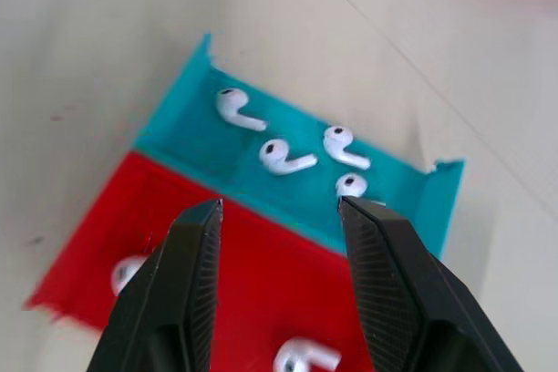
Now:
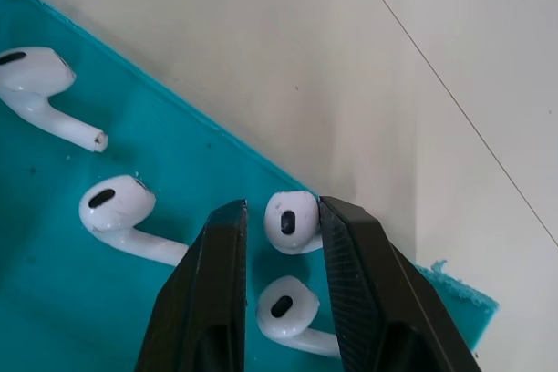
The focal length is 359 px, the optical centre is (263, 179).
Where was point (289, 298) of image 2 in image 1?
moved
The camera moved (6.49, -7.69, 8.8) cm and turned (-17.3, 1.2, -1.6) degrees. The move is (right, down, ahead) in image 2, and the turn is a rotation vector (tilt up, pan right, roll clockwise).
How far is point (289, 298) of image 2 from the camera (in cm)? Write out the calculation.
Match in image 1: it moved, so can't triangulate
Depth by eye ≈ 9.6 cm
